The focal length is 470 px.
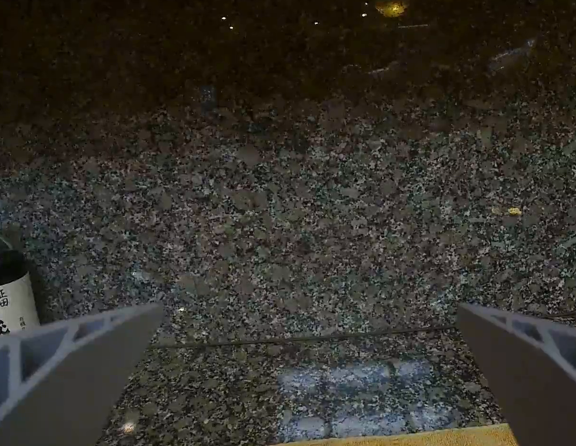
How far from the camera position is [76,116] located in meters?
0.509

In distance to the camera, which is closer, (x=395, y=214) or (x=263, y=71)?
(x=263, y=71)

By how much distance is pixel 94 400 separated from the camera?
9.5cm

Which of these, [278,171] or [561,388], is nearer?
[561,388]

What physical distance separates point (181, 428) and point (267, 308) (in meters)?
0.176

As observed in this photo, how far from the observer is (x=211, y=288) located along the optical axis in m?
0.566

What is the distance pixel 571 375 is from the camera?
71mm

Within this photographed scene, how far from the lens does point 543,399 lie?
7.9 cm

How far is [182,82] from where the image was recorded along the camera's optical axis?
499 mm

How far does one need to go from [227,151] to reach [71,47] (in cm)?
20.9

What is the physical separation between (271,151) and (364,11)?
18.6 cm

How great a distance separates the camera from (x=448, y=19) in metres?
0.481

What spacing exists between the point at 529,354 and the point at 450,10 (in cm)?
49.1

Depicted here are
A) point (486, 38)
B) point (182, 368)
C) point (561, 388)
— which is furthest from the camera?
point (182, 368)

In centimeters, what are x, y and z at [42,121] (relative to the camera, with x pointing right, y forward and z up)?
(-28.1, 50.9, 11.3)

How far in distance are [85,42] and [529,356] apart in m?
0.533

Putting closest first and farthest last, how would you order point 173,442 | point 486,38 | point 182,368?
point 173,442
point 486,38
point 182,368

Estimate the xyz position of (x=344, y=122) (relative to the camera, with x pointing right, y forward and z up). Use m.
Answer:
(0.064, 0.512, 0.111)

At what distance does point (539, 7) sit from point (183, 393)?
1.913ft

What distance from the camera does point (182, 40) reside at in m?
0.487

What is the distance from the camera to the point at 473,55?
1.613 ft

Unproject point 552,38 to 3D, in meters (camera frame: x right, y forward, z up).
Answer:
(0.305, 0.485, 0.209)

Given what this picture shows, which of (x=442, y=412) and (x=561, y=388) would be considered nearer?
(x=561, y=388)
